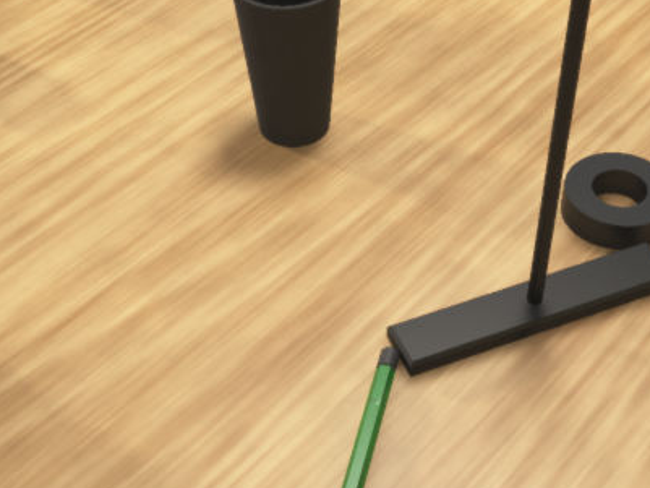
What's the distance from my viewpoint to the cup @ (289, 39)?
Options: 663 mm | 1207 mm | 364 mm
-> 663 mm
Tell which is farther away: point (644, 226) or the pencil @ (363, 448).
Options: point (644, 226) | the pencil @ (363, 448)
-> point (644, 226)
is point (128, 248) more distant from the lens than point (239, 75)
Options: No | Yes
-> No
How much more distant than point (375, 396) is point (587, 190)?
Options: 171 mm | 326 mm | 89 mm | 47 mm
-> 89 mm
